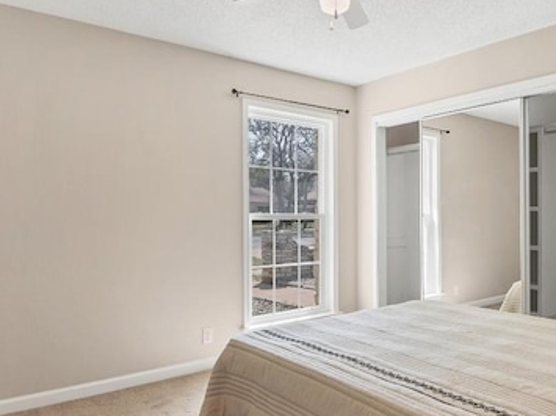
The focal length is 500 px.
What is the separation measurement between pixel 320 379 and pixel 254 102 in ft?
9.28

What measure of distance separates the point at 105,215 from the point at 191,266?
0.76m

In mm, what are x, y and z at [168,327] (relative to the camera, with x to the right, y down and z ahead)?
(-810, 901, 3824)

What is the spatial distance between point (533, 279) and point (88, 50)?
3.52m

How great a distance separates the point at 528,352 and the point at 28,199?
303 cm

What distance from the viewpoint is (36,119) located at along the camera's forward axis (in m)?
3.35

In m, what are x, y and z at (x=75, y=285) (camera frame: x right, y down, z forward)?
(-1.34, 0.52, 3.47)

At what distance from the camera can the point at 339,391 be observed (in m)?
1.85

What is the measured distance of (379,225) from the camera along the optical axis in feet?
15.7

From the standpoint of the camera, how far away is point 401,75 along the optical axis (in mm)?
4482

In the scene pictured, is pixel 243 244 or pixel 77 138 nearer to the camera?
pixel 77 138

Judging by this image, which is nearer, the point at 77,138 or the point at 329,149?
the point at 77,138

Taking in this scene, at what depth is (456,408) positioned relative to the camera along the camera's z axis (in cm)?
158

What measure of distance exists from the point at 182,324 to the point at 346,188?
6.73ft

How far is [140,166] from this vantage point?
371 centimetres

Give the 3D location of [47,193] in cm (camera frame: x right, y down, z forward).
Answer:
(-148, -10, 338)

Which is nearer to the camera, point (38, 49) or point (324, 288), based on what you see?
point (38, 49)

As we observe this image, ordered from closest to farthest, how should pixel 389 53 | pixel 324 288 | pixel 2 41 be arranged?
pixel 2 41 → pixel 389 53 → pixel 324 288

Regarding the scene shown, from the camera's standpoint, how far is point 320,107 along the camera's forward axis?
15.4ft

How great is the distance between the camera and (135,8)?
10.6ft

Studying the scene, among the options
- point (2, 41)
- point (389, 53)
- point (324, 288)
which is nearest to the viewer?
point (2, 41)

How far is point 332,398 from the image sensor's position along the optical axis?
1.86 m

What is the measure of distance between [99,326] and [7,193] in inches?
41.4
